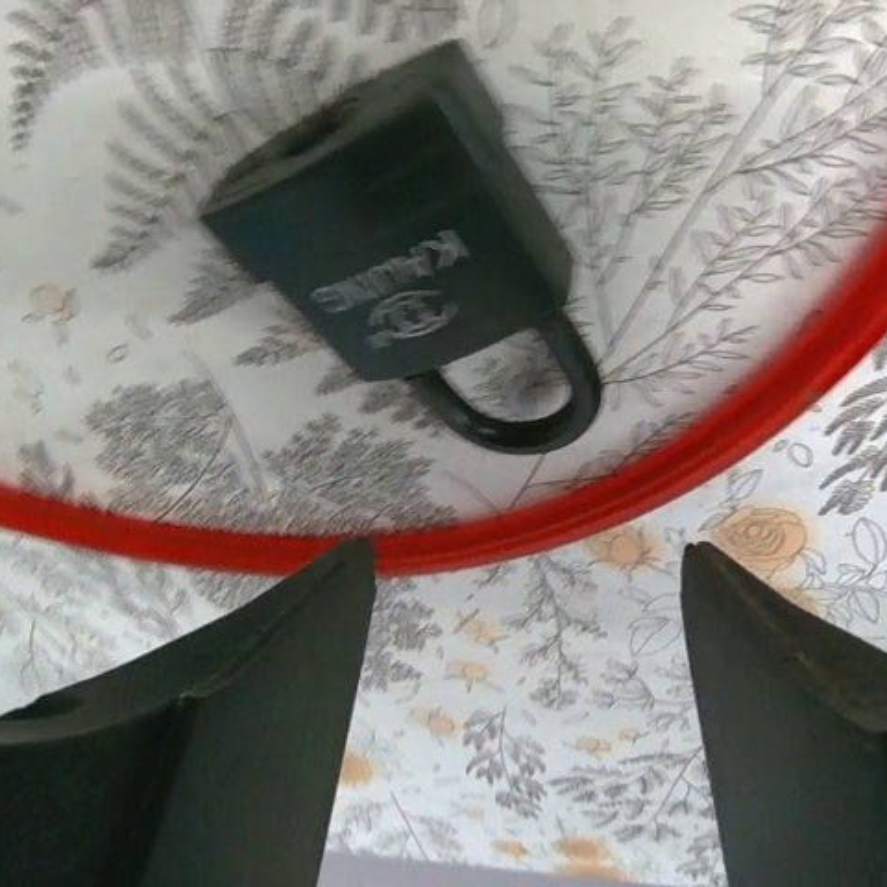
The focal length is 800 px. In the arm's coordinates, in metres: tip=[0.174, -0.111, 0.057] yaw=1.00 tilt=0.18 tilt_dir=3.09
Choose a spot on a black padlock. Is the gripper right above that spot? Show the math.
Black padlock: pixel (376, 213)
Spot straight below the gripper: (551, 379)
Error right in the picture: about -0.027 m
Error up in the picture: about 0.054 m
Picture right, in the arm's axes = (cos(yaw), sin(yaw)) = (cos(1.00), sin(1.00)) = (0.540, 0.841)
Picture up, in the arm's axes = (-sin(yaw), cos(yaw)) = (-0.841, 0.540)
Move = error right * picture right + error up * picture up = -0.027 * (0.540, 0.841) + 0.054 * (-0.841, 0.540) = (-0.060, 0.006) m
New position = tip + move = (0.174, -0.111) + (-0.060, 0.006) = (0.114, -0.105) m
Length of the move = sqrt((-0.060)^2 + 0.006^2) = 0.060 m
Lined up (within 0.02 m)? 0.060 >= 0.02, so no
